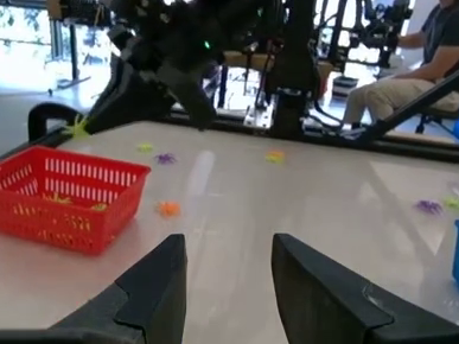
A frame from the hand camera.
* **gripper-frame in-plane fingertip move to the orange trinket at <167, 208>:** Left by 0.04 m, down by 0.12 m.
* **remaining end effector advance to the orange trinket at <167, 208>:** 0.32 m.
